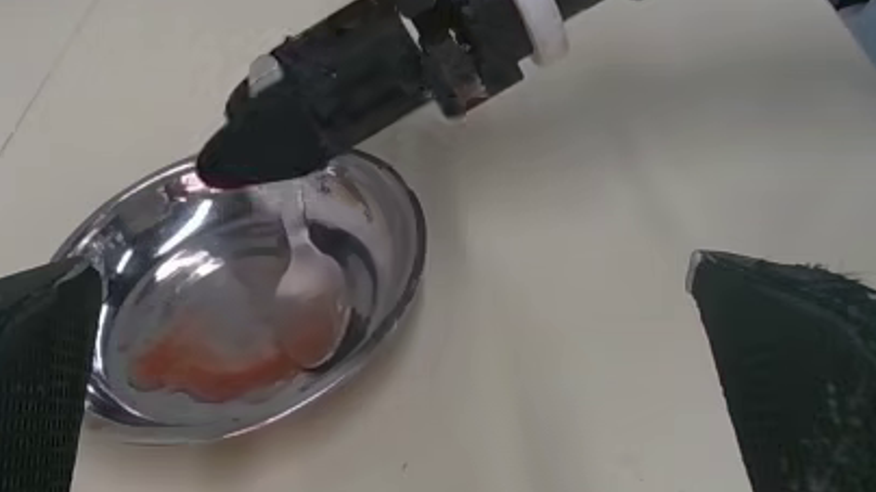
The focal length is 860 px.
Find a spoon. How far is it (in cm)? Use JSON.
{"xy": [311, 298], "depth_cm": 29.4}
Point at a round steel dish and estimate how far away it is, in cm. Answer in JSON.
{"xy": [189, 365], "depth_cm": 28.8}
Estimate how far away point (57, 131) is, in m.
0.446
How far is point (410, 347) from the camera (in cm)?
27.0
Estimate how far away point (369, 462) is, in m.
0.243
